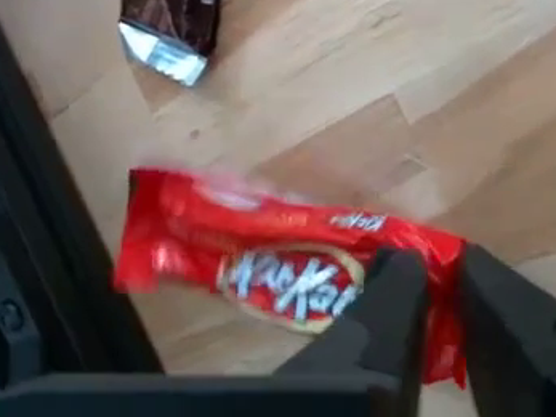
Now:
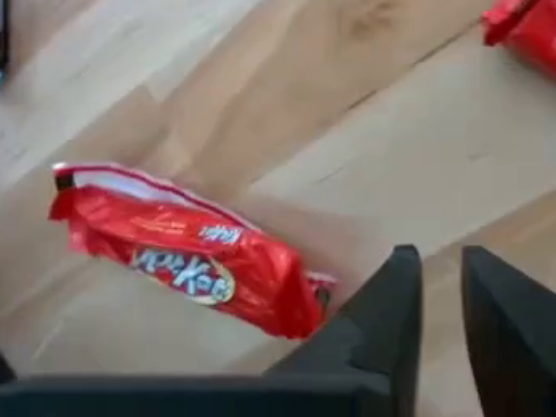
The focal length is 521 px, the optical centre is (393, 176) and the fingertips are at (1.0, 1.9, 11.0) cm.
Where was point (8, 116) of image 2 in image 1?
[206, 113]
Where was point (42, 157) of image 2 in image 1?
[240, 171]
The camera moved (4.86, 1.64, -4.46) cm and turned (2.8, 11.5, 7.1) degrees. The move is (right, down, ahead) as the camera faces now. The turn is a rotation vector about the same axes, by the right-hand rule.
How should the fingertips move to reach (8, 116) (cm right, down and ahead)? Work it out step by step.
Same point in image 1: (206, 113)
Lens distortion: small
With the camera's turn undone = (206, 113) rotated by (-2.8, -11.5, -7.1) degrees = (73, 166)
Disparity in x = 73 - 8 = 65 px
Pixels from centre = 73 - 393 = -320 px
Depth = (focal length * move right - pixels from centre * move ahead) / disparity = (521 * 4.86 - (-320) * (-4.46)) / 65 = (2532.06 - 1427.2) / 65 = 1104.86 / 65 = 17.0 cm
Right of the camera ~ -12.8 cm
Down from the camera ~ -2.0 cm
From the fingertips = (right, down, depth) - fingertips = (-12.8, -2.0, 17.0) - (1.0, 1.9, 11.0) = (-13.8, -3.9, 6.0) cm
If I closed now, would that point be between the fingertips? no
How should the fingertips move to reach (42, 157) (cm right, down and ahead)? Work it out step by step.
Same point in image 1: (240, 171)
Lens distortion: small
With the camera's turn undone = (240, 171) rotated by (-2.8, -11.5, -7.1) degrees = (120, 225)
Disparity in x = 120 - 42 = 78 px
Pixels from centre = 120 - 393 = -273 px
Depth = (focal length * move right - pixels from centre * move ahead) / disparity = (521 * 4.86 - (-273) * (-4.46)) / 78 = (2532.06 - 1217.58) / 78 = 1314.48 / 78 = 16.9 cm
Right of the camera ~ -11.6 cm
Down from the camera ~ -0.6 cm
From the fingertips = (right, down, depth) - fingertips = (-11.6, -0.6, 16.9) - (1.0, 1.9, 11.0) = (-12.6, -2.5, 5.9) cm
If I closed now, would that point be between the fingertips? no
